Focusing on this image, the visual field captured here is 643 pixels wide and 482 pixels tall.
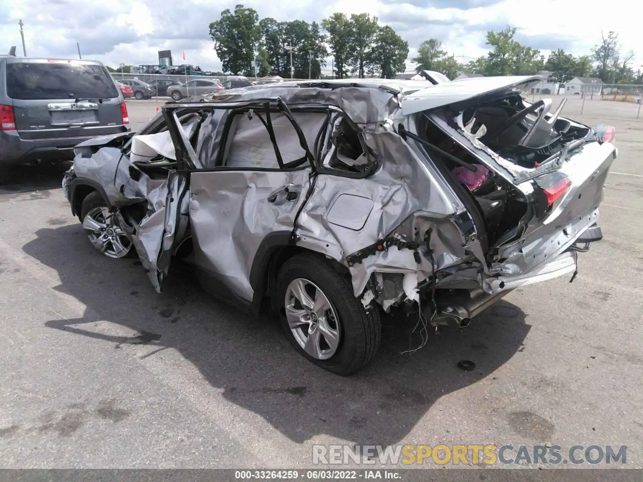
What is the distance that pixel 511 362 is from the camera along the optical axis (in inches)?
131

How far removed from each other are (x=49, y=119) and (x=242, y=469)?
702cm

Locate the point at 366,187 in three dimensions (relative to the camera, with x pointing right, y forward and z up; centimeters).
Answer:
(27, 287, 33)

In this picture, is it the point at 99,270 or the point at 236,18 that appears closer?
the point at 99,270

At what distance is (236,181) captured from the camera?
3.55m

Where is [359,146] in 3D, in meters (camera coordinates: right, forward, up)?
(0.25, 3.08, 0.62)

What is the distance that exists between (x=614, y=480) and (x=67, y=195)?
555 cm

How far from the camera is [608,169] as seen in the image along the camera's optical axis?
3594 mm

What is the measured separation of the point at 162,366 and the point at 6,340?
134 centimetres

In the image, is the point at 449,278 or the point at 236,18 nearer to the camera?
the point at 449,278

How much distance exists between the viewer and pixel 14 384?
3.09 metres

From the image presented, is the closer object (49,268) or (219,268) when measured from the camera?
(219,268)

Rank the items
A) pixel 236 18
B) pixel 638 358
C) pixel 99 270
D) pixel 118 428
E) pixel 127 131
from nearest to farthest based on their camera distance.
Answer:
pixel 118 428
pixel 638 358
pixel 99 270
pixel 127 131
pixel 236 18

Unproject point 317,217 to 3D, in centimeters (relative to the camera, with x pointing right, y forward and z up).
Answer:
(-2, 299, 15)

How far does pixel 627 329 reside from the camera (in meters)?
3.69

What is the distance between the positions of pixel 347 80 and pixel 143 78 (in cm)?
3724

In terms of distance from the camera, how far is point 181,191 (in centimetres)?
390

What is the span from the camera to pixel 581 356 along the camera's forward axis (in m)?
3.37

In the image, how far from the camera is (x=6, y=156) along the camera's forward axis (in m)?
7.26

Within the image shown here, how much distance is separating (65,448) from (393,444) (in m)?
1.80

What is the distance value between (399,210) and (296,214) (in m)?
0.72

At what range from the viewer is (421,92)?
2955 millimetres

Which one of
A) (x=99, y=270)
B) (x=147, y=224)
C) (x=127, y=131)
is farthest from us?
(x=127, y=131)
